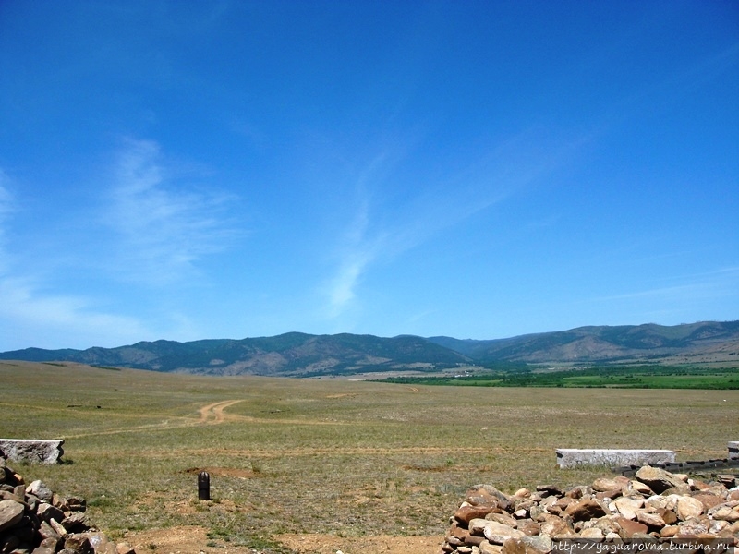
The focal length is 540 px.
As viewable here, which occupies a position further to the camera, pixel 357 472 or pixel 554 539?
pixel 357 472

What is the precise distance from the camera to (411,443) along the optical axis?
105 ft

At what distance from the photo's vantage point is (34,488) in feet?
37.9

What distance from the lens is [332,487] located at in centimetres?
1934

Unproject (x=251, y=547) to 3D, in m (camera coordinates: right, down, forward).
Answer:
(-2.67, 6.14, 12.13)

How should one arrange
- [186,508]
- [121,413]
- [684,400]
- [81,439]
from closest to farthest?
[186,508] < [81,439] < [121,413] < [684,400]

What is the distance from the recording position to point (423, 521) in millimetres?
14961

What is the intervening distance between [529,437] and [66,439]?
28817 millimetres

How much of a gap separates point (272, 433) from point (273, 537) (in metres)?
24.7

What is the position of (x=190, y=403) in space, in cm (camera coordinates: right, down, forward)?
(-2188, 1555, 6562)

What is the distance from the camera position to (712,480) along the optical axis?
16688 mm

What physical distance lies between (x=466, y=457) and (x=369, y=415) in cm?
2655

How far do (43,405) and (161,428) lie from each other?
2151 cm

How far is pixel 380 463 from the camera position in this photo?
24656mm

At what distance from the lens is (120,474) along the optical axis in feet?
69.2

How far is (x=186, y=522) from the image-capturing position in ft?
46.1

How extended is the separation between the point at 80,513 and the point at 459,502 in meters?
10.7

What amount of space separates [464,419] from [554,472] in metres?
27.4

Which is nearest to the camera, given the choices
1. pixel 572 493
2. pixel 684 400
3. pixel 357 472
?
pixel 572 493

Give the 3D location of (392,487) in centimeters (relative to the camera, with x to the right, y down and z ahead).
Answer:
(82, 763, 1947)

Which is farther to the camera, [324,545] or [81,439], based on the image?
[81,439]

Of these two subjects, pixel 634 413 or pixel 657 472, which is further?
pixel 634 413

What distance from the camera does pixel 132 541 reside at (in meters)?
12.1
